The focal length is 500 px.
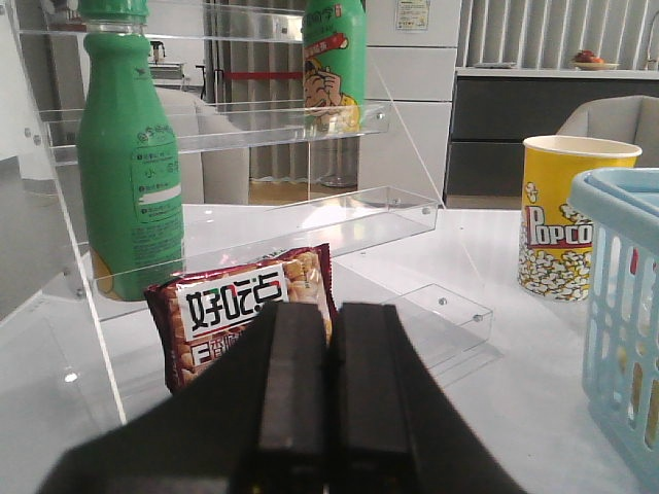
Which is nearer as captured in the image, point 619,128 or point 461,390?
point 461,390

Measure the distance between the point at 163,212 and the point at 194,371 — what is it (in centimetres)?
11.0

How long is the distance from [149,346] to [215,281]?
0.649 ft

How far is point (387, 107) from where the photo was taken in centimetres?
57.1

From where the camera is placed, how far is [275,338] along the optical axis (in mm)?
97

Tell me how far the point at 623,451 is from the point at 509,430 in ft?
0.253

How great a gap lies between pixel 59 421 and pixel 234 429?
0.398 metres

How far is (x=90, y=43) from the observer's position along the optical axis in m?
0.322

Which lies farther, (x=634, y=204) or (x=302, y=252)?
(x=302, y=252)

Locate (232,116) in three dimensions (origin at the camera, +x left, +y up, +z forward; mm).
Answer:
(88, 96, 454)

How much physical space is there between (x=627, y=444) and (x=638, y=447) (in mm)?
14

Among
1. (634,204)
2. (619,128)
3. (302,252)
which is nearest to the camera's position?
(634,204)

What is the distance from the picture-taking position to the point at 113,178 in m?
0.334

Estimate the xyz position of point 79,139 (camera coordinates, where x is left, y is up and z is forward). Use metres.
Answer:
(0.167, 0.057, 0.339)

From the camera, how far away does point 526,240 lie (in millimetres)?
602

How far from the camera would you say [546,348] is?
1.645 ft

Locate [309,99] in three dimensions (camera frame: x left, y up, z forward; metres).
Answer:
(0.022, 0.131, 0.530)

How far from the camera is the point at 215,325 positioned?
0.340m

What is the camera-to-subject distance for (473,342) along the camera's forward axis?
510mm

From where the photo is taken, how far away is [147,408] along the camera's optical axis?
1.333 feet

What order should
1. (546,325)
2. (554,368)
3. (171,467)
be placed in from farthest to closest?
(546,325)
(554,368)
(171,467)

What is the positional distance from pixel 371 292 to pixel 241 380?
538 mm

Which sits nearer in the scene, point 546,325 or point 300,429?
point 300,429
